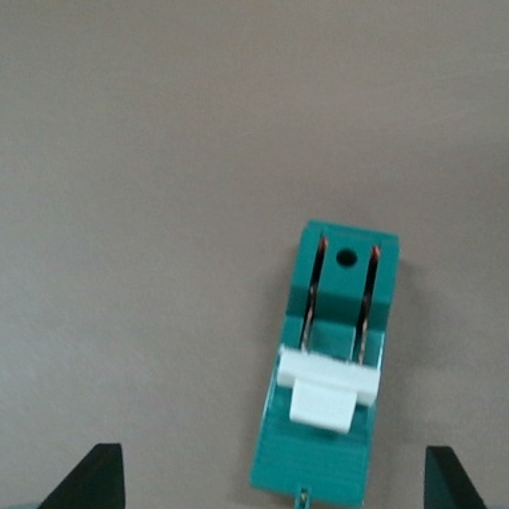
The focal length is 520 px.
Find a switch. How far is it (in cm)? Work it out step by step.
Pixel: (336, 356)
Edges: (275, 362), (380, 380)
Size in the image = √((380 - 275)² + (380 - 362)²) = 107 px
Actual size ≈ 3.9 cm
Depth = focal length × actual size / size in the image = 520 × 3.9 / 107 = 19.0 cm
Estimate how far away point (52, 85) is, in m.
0.307
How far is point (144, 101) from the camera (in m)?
0.302
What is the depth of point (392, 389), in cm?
23.1
